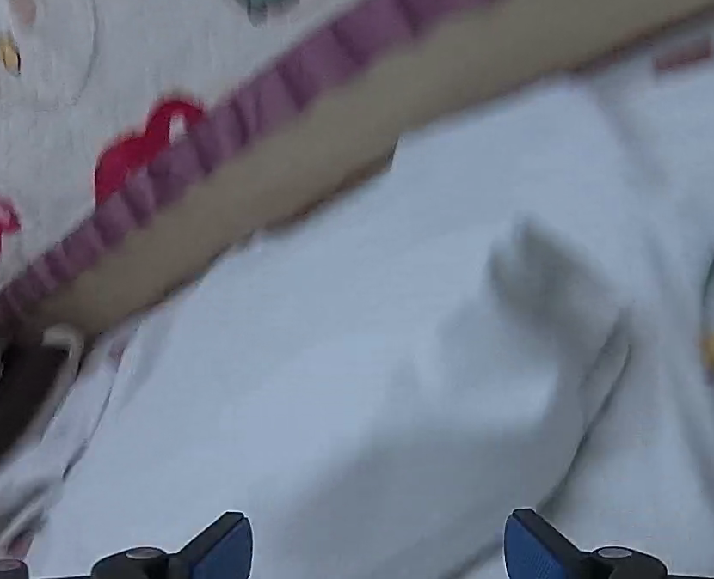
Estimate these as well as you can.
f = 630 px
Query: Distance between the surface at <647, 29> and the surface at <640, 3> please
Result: The actual distance between the surface at <647, 29> and the surface at <640, 3> is close to 2.1 centimeters.
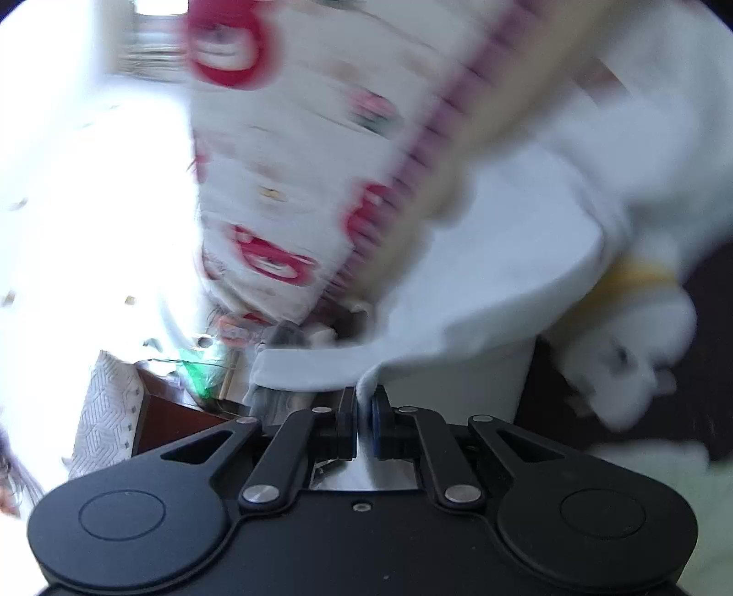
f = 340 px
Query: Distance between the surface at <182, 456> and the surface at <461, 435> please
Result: The actual distance between the surface at <182, 456> and the surface at <461, 435> is close to 7.2 centimeters.
